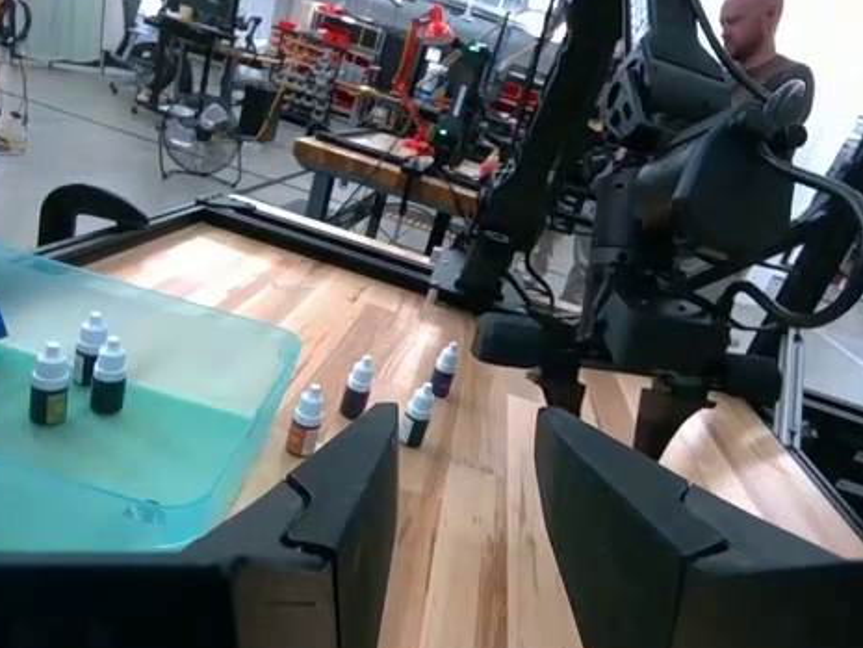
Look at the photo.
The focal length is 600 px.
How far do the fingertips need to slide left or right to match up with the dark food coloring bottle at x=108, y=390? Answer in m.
0.200 m to the left
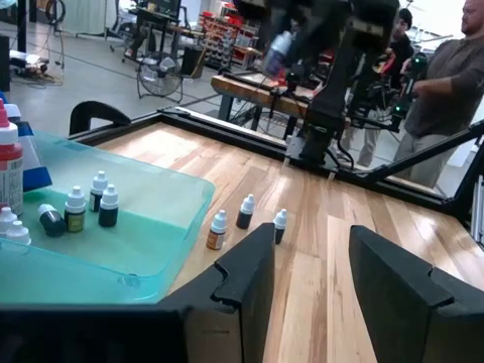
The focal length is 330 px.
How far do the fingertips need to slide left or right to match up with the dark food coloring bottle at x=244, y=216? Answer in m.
0.070 m to the left
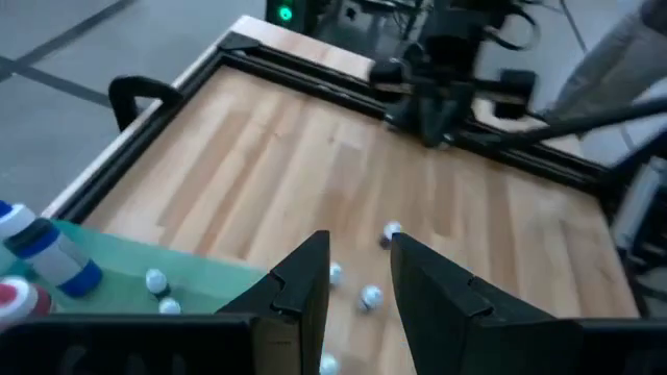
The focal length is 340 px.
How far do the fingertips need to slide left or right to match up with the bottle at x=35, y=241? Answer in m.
0.264 m to the left
